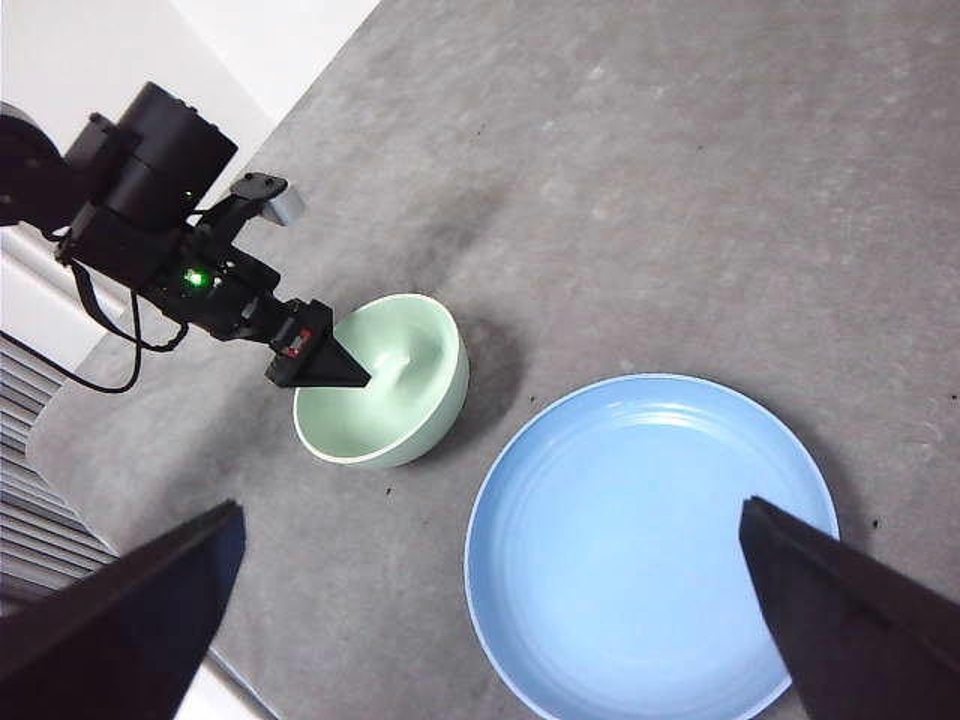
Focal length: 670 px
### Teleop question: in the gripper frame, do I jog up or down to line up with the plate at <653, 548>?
down

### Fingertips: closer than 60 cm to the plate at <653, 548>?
yes

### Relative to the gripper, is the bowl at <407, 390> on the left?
yes

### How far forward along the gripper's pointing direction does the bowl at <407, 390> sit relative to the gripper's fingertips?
about 36.4 cm

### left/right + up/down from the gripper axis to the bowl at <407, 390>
left 6.4 cm / down 13.6 cm

